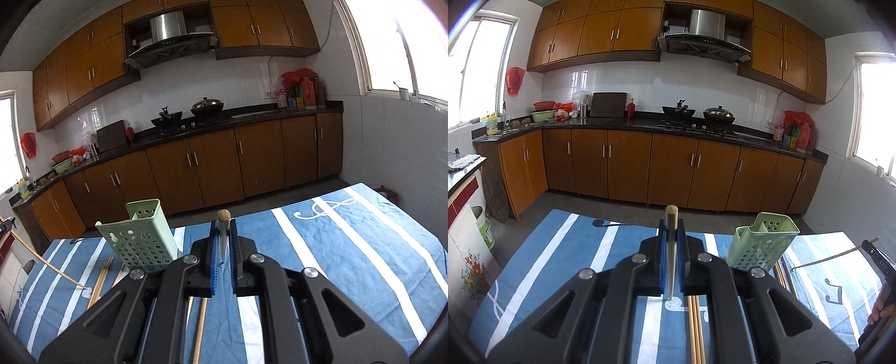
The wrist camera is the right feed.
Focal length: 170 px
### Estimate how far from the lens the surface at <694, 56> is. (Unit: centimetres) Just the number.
147.3

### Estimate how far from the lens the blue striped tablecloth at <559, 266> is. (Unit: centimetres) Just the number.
27.5

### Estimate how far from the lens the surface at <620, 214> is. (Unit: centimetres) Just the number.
145.1

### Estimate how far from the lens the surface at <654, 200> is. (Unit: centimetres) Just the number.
155.4

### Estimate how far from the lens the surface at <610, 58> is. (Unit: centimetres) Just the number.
134.1

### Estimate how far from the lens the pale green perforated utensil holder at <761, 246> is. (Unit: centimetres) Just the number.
27.8

